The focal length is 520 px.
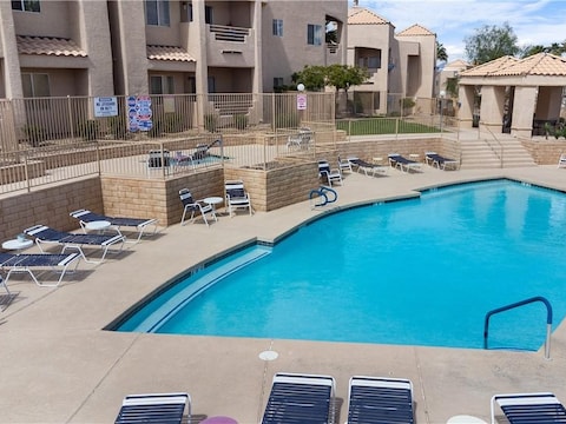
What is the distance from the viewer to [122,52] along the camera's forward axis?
76.1ft

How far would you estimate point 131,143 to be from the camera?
1631 cm

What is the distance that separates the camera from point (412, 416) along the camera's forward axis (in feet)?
18.1

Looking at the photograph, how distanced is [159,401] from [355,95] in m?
36.4

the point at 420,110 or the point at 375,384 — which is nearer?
the point at 375,384

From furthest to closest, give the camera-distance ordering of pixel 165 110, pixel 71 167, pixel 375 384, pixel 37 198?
pixel 165 110, pixel 71 167, pixel 37 198, pixel 375 384

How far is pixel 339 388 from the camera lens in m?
6.56

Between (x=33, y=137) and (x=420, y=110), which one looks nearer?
(x=33, y=137)

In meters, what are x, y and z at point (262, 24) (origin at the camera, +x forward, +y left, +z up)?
(31.11, 1.21, 11.22)

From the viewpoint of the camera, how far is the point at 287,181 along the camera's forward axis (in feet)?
55.4

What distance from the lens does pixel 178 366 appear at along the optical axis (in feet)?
23.7

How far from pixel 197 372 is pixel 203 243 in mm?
6155

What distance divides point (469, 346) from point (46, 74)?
779 inches

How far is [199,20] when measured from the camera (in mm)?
25967

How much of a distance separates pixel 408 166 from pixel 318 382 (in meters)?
18.9

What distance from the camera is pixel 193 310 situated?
10433 millimetres

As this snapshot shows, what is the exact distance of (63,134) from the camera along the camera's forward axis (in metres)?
16.5

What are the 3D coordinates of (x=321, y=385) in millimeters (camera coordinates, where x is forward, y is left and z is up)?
(6043, -449, -2028)

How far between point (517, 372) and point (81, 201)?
11.7 m

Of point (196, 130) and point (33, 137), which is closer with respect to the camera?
point (33, 137)

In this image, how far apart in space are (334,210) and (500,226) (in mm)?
5364

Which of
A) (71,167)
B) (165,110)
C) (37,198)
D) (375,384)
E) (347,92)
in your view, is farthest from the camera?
(347,92)

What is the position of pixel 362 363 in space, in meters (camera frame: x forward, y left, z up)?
(7.20, -1.11, -2.12)
